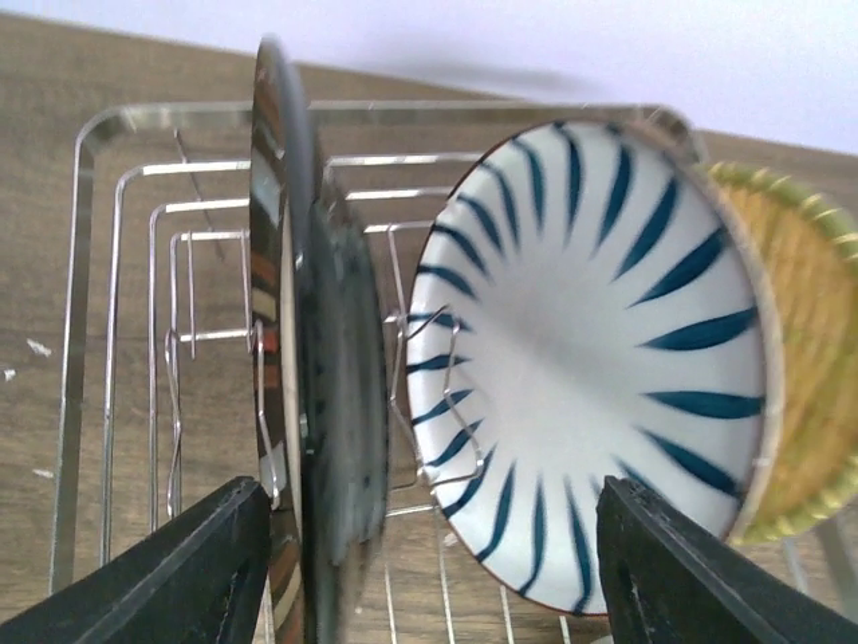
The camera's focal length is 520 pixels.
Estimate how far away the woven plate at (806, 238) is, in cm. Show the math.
Actual size ≈ 14.0 cm
Opposite edges: (780, 176), (811, 526)
Size in pixels = √((811 - 780)² + (526 - 176)²) = 351 px
Distance from the camera = focal length × actual size / size in pixels = 520 × 14.0 / 351 = 20.7 cm
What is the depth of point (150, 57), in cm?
37.3
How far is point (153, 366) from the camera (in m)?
0.302
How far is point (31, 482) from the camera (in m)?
0.274
